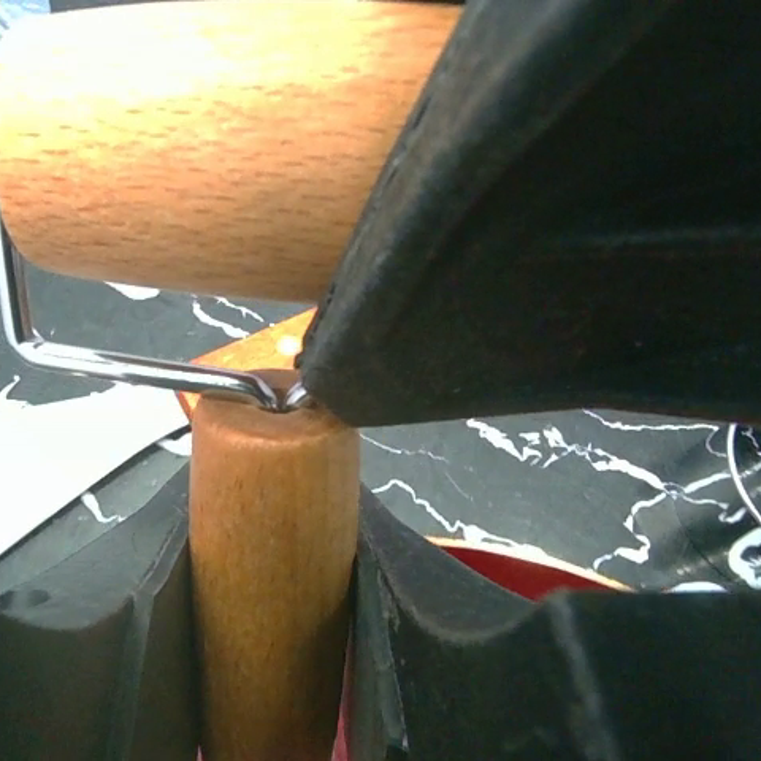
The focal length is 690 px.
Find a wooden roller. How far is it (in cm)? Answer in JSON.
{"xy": [192, 119], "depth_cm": 6.2}
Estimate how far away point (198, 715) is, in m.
0.100
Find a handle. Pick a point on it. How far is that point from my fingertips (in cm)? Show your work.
Where the fingertips would meet: pixel (269, 469), depth ~ 14.9 cm
Handle: pixel (271, 460), depth ~ 7.9 cm
Ahead = object depth - fingertip depth = 7.9 - 14.9 = -7.0 cm
Right of the fingertips ~ 0.1 cm
Down from the fingertips ~ -0.9 cm
Distance = sqrt(ahead**2 + right**2 + down**2) = sqrt((-7.0)**2 + 0.1**2 + (-0.9)**2) = 7.1 cm
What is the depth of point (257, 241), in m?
0.065
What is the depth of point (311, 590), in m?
0.087
